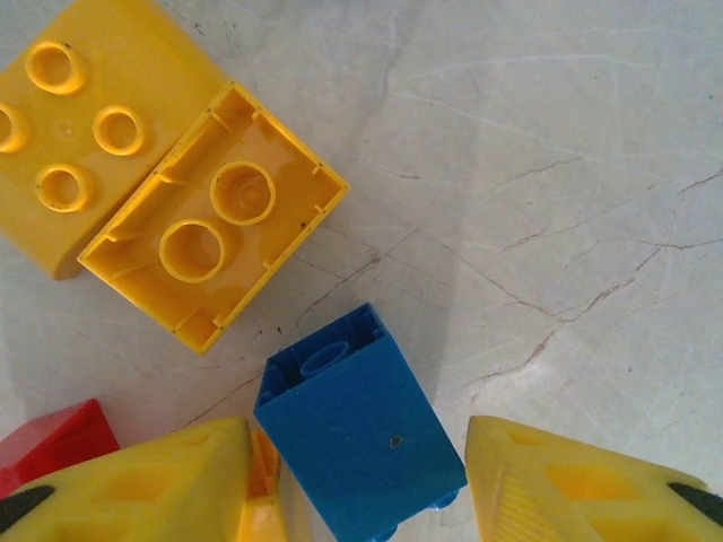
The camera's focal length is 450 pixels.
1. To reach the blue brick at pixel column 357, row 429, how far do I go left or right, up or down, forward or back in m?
It's 0.000 m to the left, 0.005 m up and 0.002 m back.
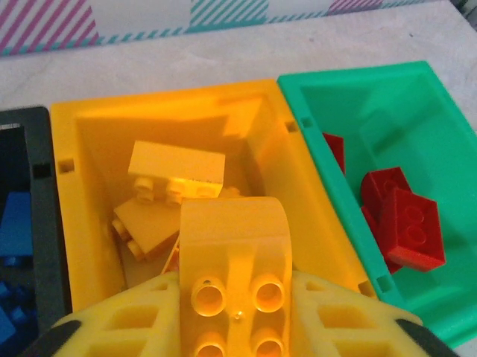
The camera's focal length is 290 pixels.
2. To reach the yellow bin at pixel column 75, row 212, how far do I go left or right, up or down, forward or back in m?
It's 0.066 m to the left, 0.008 m up and 0.034 m forward.
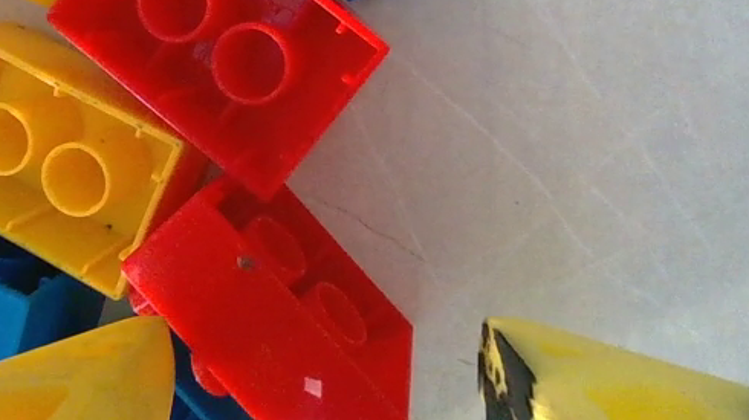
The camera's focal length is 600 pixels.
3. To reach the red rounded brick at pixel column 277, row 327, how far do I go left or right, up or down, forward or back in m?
It's 0.007 m to the left, 0.005 m up and 0.000 m back.
